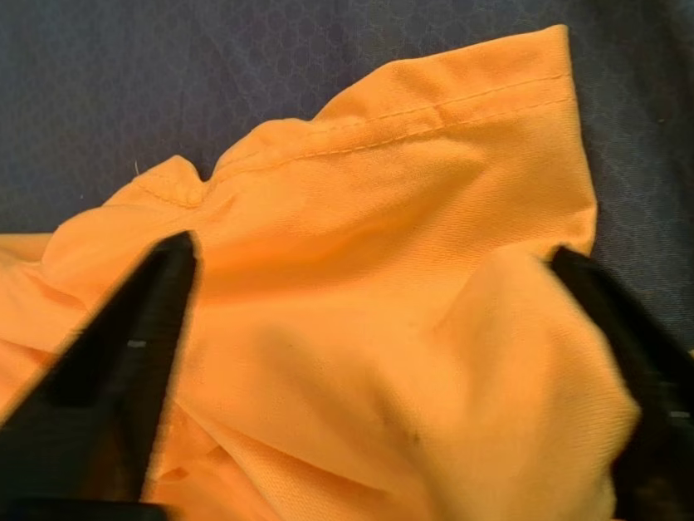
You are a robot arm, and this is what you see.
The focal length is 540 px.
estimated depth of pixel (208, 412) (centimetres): 15
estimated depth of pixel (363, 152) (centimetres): 15
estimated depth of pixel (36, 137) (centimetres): 23
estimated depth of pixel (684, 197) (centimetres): 13
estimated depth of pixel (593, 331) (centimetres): 10
